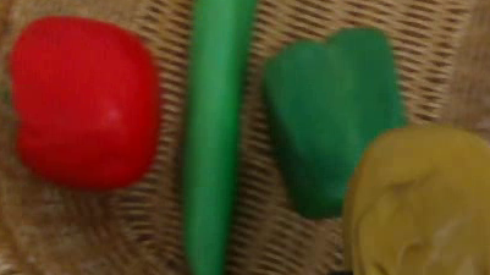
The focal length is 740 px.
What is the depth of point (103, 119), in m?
0.33
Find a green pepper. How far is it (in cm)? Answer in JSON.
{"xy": [328, 117], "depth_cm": 32.4}
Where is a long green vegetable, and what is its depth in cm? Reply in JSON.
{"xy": [218, 103], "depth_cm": 36.5}
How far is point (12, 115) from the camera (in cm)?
35.1
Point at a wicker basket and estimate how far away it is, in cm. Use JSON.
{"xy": [462, 20], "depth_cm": 40.1}
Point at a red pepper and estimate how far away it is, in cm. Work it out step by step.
Pixel: (83, 100)
Endpoints: (84, 18), (84, 190)
Span in the image = 190 − 18 = 172 px
Actual span ≈ 7.8 cm
Depth = focal length × actual span / span in the image = 740 × 7.8 / 172 = 33.6 cm
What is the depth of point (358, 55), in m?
0.33
